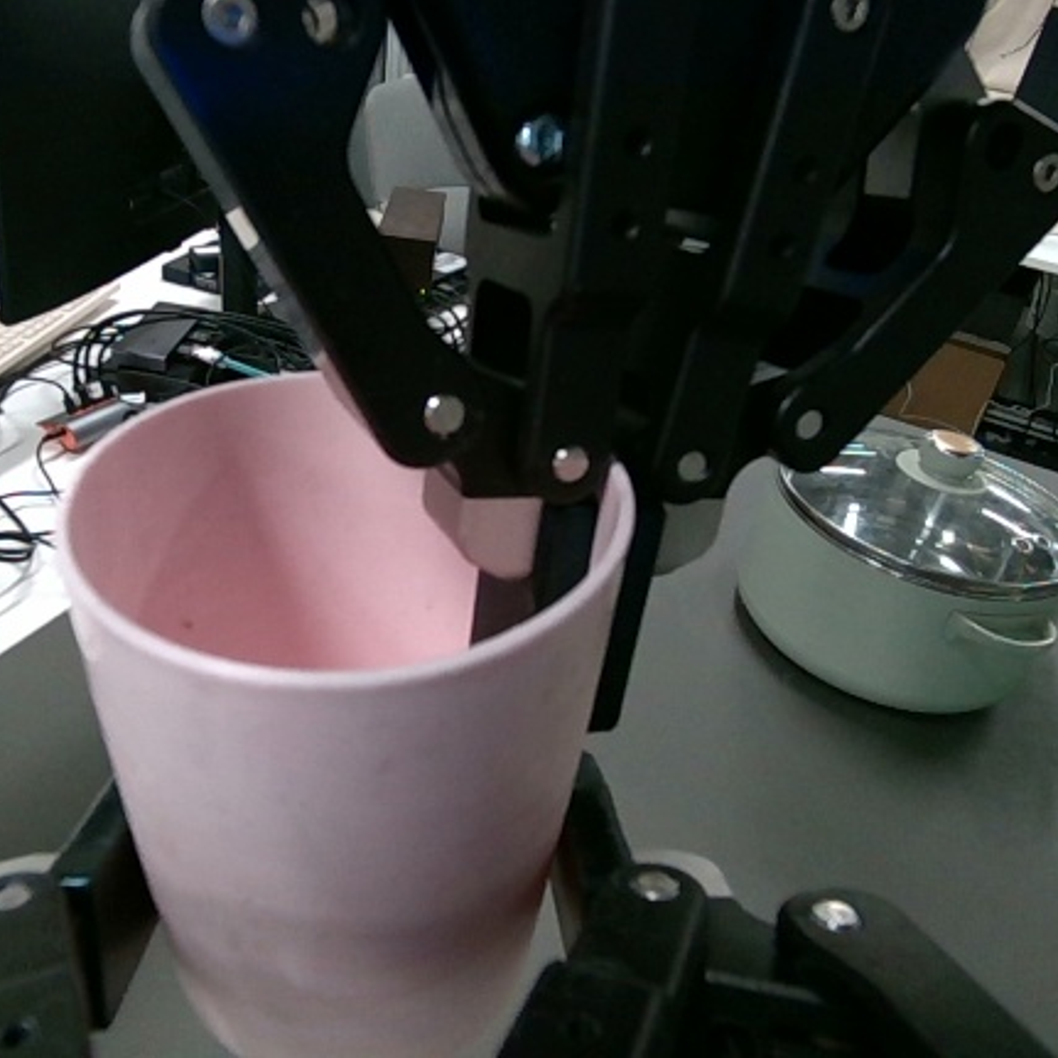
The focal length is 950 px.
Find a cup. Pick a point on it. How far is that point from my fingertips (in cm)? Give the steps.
Where the fingertips would meet: at (363, 838), depth ≈ 16.4 cm
Cup: at (347, 776), depth ≈ 8.7 cm
Forward = object depth - fingertip depth = 8.7 - 16.4 = -7.7 cm
Right of the fingertips ≈ 0.3 cm
Down from the fingertips ≈ -3.5 cm
Total distance = √(forward² + right² + down²) = √((-7.7)² + 0.3² + (-3.5)²) = 8.5 cm
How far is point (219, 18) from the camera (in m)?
0.092
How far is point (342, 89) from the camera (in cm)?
9.8
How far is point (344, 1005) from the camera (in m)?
0.113
